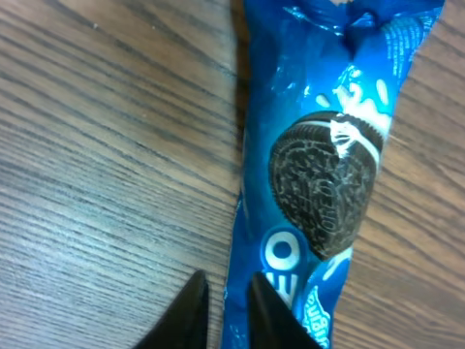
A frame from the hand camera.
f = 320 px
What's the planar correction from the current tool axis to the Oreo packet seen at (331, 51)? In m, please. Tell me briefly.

Move 0.028 m to the right and 0.066 m up.

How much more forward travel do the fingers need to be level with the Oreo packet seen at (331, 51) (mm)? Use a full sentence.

The fingertips would come level with the Oreo packet seen at (331, 51) after a forward move of 19 mm.

